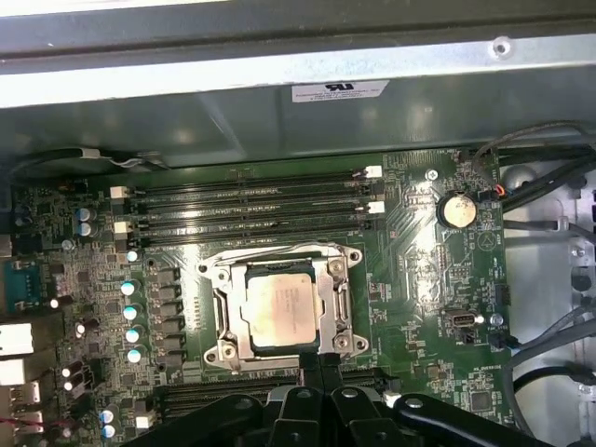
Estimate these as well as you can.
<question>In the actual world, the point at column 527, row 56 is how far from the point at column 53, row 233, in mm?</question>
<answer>Approximately 253 millimeters.</answer>
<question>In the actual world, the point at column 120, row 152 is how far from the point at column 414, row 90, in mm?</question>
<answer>Approximately 148 millimeters.</answer>
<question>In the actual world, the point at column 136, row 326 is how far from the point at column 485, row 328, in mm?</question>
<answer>Approximately 220 millimeters.</answer>
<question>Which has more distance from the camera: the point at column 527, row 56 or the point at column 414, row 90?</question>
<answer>The point at column 414, row 90.</answer>
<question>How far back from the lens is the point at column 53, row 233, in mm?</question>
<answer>Approximately 228 millimeters.</answer>
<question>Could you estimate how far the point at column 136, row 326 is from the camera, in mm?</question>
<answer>Approximately 227 millimeters.</answer>
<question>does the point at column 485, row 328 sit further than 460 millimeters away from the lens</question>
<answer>Nope.</answer>
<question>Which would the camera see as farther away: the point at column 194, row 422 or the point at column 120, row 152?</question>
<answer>The point at column 120, row 152.</answer>
